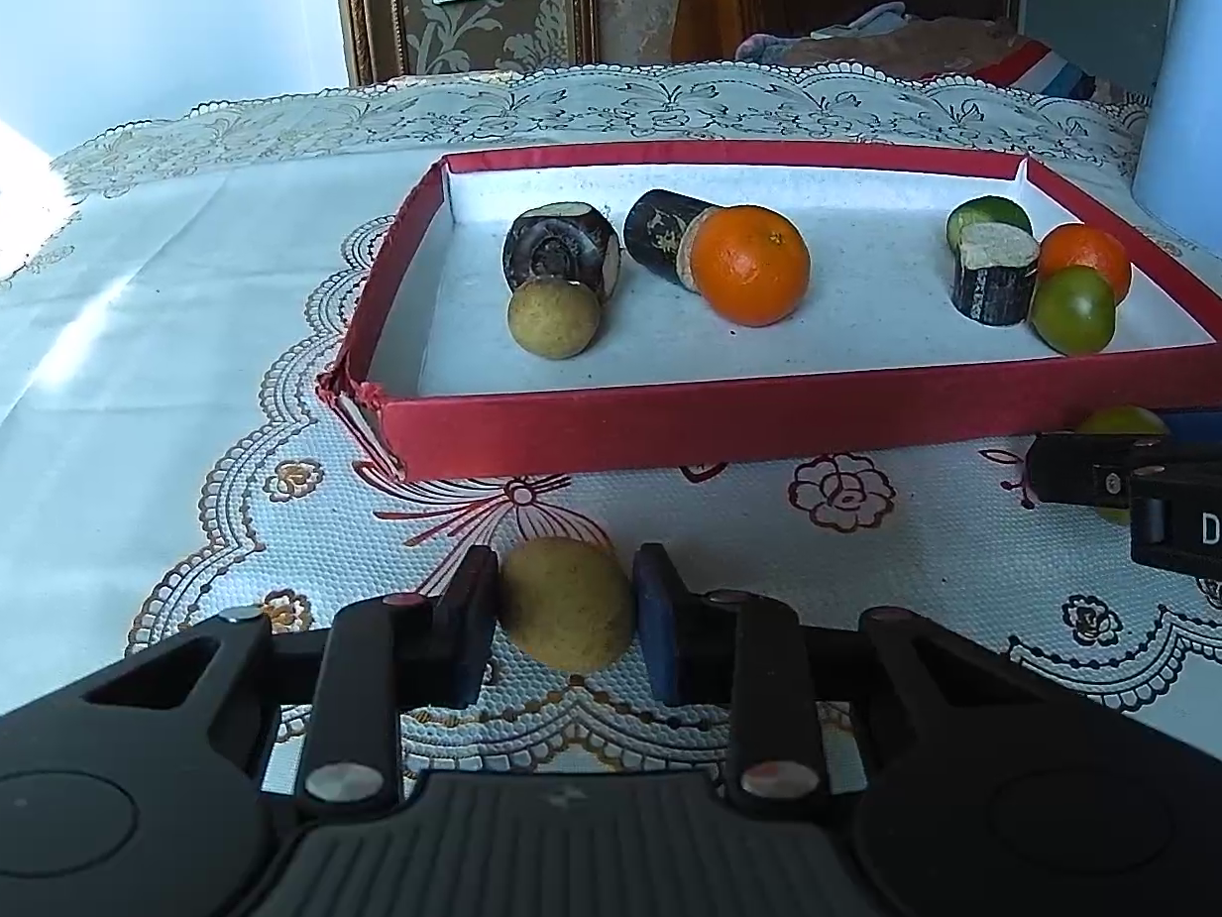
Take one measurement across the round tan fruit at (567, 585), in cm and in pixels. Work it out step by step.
Real span ≈ 2.7 cm
Opposite edges: (567, 537), (567, 673)
Apparent span = 673 − 537 = 136 px
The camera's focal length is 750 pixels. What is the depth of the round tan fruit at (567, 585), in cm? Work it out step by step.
Depth = focal length × real span / apparent span = 750 × 2.7 / 136 = 14.9 cm
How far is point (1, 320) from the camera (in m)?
0.30
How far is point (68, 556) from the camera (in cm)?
17.8
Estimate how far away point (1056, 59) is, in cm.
154.5
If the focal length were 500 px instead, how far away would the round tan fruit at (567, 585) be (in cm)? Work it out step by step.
Depth = focal length × real span / apparent span = 500 × 2.7 / 136 = 9.9 cm
